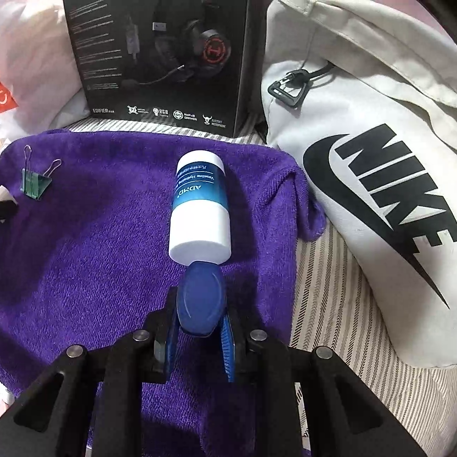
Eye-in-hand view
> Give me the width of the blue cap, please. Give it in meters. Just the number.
0.022
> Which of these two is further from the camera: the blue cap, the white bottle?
white bottle
